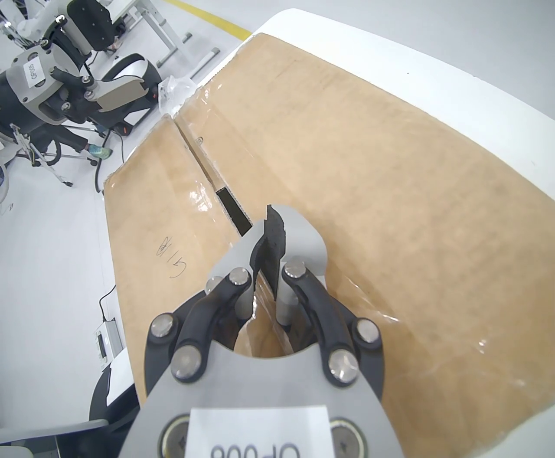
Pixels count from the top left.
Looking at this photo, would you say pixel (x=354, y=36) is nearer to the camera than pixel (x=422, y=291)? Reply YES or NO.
NO

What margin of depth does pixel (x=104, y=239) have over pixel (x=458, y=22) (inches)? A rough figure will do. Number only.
23

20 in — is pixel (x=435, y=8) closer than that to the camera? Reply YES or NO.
NO

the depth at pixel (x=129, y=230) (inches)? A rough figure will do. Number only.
7

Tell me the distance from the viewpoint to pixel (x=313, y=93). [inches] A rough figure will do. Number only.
6

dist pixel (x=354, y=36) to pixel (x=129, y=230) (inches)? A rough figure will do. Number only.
19

